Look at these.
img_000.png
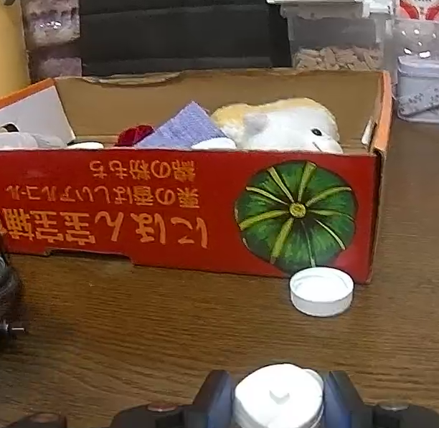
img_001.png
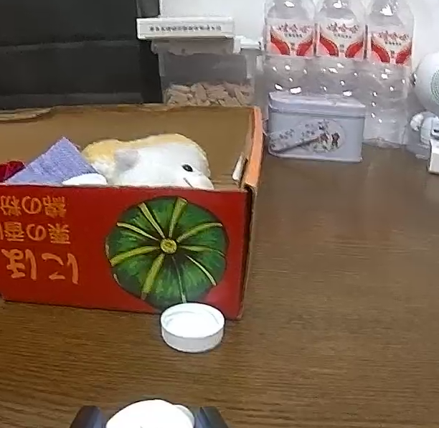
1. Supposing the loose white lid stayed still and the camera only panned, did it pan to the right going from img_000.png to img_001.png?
yes
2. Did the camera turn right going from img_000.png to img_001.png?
yes
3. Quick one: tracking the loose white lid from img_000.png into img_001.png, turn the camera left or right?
left
